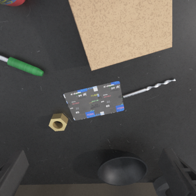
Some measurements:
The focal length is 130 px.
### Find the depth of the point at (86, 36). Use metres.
roughly 0.129m

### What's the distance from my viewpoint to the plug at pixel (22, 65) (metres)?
roughly 0.159m

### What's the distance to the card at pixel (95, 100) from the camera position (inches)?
roughly 7.8in

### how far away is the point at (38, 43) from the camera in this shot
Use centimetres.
roughly 15.5cm

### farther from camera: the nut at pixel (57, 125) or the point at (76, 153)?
the point at (76, 153)

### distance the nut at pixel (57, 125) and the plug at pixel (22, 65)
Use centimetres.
roughly 10.6cm

